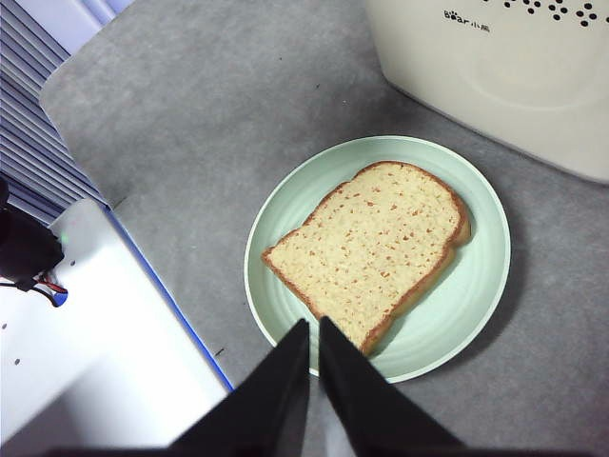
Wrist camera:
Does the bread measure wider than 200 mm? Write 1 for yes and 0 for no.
0

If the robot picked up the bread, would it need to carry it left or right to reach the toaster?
right

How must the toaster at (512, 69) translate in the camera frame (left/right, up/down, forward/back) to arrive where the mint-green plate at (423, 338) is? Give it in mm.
left by 43, down by 173, forward by 40

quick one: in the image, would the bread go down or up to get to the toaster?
up

